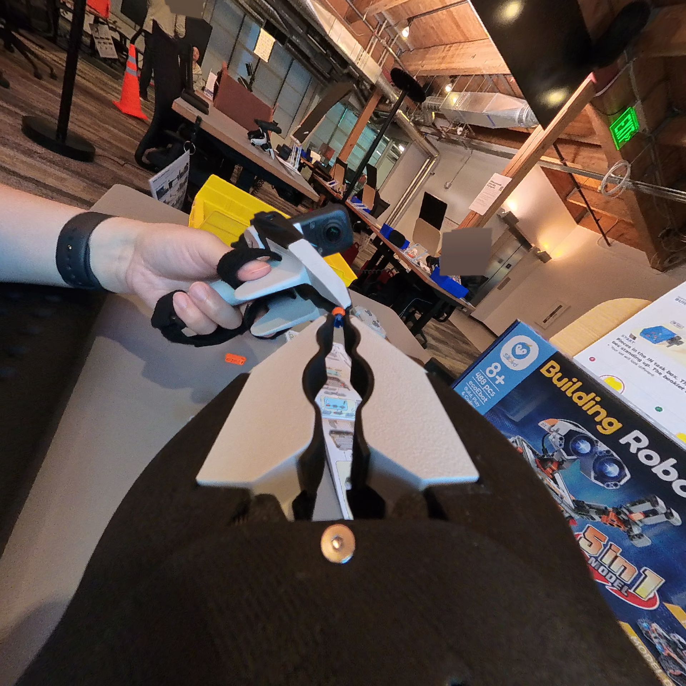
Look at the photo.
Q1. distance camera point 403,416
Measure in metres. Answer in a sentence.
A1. From the lens, point 403,416 is about 0.08 m away.

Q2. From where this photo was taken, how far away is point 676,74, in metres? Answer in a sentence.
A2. The distance between the lens and point 676,74 is 2.84 m.

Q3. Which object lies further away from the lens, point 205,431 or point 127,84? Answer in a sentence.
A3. Between point 205,431 and point 127,84, the one lying at greater depth is point 127,84.

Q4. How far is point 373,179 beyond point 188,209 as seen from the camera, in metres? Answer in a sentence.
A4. Point 373,179 is more remote from the camera than point 188,209 by 1.81 m.

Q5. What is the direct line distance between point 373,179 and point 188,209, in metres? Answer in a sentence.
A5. Taking depth into account, point 373,179 and point 188,209 are 2.48 m apart.

